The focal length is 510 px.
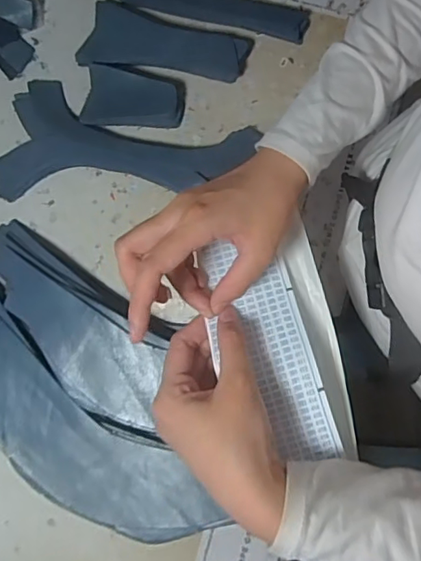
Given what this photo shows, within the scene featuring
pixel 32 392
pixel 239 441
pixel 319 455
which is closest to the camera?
pixel 239 441

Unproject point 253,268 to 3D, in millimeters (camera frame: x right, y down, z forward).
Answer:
(29, -12, 334)

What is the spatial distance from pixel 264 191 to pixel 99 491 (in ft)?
0.961

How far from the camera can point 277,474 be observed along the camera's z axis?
32.8cm

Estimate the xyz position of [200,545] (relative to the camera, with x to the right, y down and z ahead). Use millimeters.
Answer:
(-3, 208, 503)

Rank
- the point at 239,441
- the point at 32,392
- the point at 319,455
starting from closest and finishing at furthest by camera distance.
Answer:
the point at 239,441 < the point at 319,455 < the point at 32,392

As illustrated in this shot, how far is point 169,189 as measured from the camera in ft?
1.625

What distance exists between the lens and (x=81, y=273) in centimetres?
50.5

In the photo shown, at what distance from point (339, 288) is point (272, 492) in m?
0.214

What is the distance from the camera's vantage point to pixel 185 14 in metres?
0.497

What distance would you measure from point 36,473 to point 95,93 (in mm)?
328

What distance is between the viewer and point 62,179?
0.517 meters

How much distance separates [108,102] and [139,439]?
0.299 metres

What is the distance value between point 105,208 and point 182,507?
10.24 inches

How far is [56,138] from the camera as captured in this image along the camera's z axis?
50.4 cm

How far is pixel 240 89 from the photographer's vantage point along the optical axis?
49.4 centimetres

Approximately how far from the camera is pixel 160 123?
0.498 meters

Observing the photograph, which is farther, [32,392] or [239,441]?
[32,392]

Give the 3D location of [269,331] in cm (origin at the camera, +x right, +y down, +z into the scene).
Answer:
(4.3, 2.9, 36.9)

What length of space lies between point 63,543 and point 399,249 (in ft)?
1.252

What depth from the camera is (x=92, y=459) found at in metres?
0.479

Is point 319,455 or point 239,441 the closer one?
point 239,441
